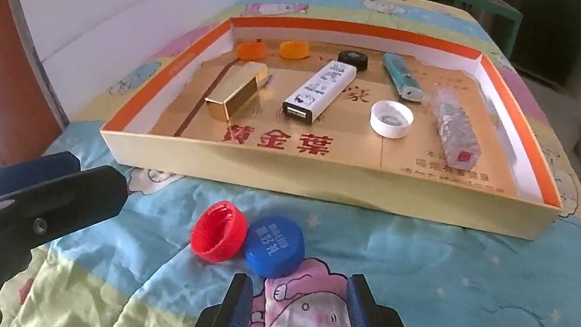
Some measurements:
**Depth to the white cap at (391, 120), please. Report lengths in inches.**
I'd estimate 7.9 inches.

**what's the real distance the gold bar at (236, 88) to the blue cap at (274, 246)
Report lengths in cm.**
I'd say 13.3 centimetres.

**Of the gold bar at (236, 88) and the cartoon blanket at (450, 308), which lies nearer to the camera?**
That's the cartoon blanket.

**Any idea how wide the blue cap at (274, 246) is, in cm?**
It measures about 2.9 centimetres.

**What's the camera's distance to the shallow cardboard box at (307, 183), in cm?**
The depth is 15.8 centimetres.

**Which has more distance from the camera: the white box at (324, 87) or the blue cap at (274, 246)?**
The white box is the farther one.

